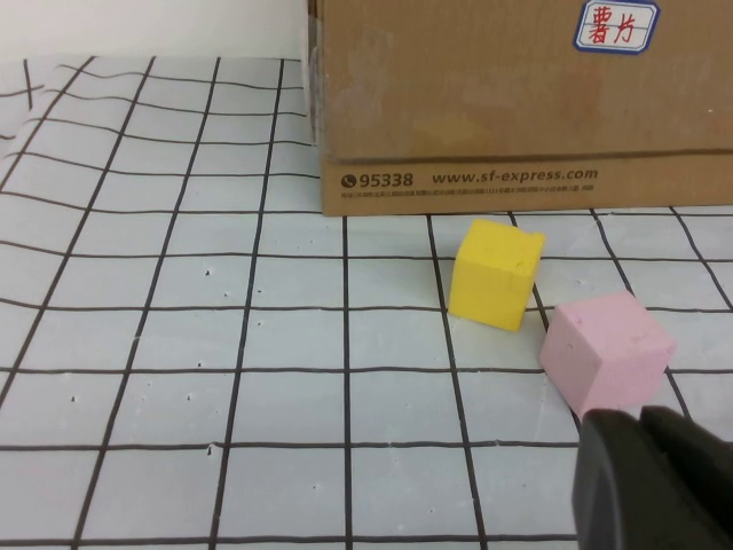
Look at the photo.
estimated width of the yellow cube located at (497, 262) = 3.6 centimeters
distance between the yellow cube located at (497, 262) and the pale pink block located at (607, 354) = 6.7 centimeters
